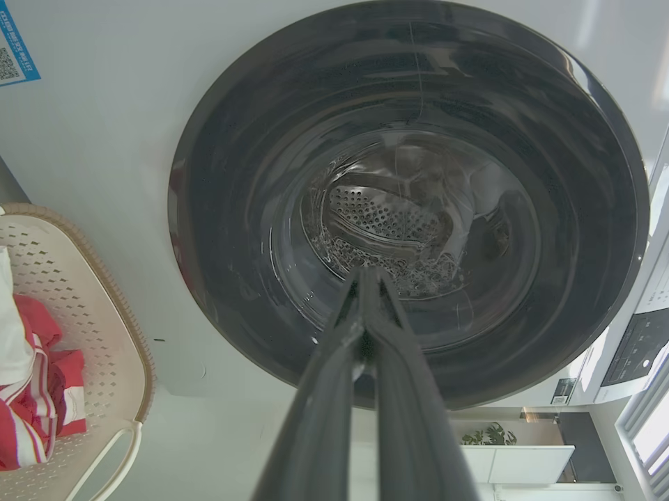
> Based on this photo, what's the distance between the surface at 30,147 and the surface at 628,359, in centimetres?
About 80.9 centimetres
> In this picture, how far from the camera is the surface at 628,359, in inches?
About 17.6 inches
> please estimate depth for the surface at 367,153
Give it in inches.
About 13.2 inches
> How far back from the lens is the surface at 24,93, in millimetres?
About 347 millimetres
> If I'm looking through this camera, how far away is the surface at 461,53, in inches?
About 10.0 inches
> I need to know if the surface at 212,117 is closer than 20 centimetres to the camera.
No
